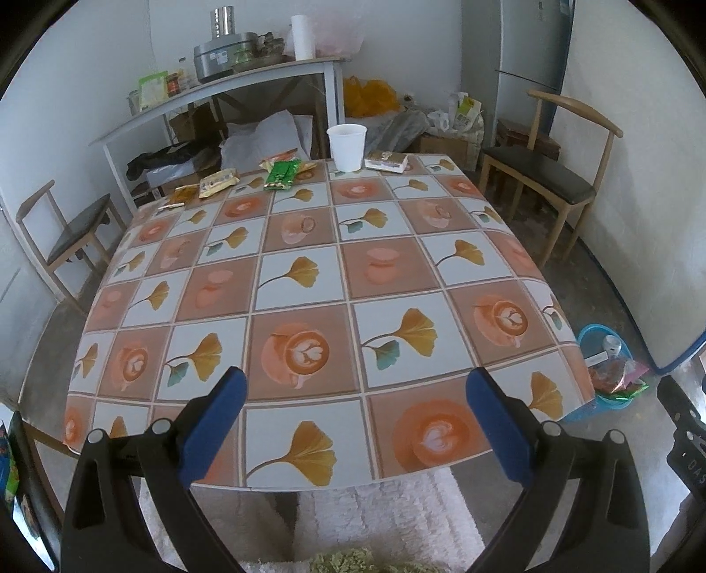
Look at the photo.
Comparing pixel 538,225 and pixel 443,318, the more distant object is pixel 538,225.
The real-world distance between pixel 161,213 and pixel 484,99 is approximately 73 inches.
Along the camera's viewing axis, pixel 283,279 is 12 inches out.
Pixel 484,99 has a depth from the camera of 49 inches.
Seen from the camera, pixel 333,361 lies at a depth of 9 inches.
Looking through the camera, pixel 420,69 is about 57 inches away.
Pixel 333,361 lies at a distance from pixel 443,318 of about 4 inches.
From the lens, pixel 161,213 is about 18 inches away.
